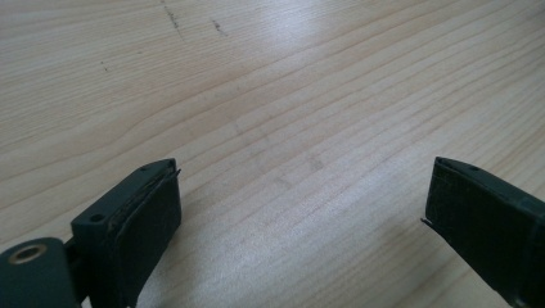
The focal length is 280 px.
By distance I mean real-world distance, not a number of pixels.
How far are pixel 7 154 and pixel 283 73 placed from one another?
12.6 cm

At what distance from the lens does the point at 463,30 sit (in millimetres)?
168

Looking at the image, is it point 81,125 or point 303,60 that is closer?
point 81,125

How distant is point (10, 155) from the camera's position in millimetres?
114

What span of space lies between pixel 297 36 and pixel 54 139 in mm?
130

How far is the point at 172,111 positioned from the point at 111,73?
42 mm

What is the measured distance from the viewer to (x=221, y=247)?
9.9cm

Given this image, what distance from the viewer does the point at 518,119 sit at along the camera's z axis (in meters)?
0.13

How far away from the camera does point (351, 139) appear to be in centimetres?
12.5

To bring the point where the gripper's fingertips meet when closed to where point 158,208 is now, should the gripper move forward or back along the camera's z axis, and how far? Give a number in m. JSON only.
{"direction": "back", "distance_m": 0.039}

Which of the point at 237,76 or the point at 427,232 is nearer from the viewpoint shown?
the point at 427,232

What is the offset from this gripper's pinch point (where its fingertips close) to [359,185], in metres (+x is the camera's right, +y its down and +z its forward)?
(0.026, 0.005, 0.000)

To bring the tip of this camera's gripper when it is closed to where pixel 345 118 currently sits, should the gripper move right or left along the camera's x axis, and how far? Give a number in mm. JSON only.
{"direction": "right", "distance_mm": 24}

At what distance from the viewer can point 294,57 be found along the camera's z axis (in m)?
0.15

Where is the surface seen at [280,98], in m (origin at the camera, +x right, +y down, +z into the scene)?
(0.004, -0.027, 0.135)

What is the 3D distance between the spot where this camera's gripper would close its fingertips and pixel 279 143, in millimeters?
17

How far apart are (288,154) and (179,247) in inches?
2.19

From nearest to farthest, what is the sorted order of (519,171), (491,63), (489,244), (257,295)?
(489,244) < (257,295) < (519,171) < (491,63)

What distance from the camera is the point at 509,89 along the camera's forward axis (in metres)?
0.14

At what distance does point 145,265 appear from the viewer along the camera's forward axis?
0.07 m

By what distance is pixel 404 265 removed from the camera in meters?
0.10

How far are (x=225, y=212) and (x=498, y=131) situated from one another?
131mm

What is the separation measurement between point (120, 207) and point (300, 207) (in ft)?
0.21

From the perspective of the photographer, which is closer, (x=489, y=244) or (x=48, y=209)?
(x=489, y=244)

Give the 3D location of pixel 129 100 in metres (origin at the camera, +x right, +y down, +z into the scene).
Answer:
(-0.068, -0.025, 0.131)

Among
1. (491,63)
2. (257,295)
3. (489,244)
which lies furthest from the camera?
(491,63)

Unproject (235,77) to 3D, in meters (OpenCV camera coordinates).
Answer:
(-0.019, -0.039, 0.141)
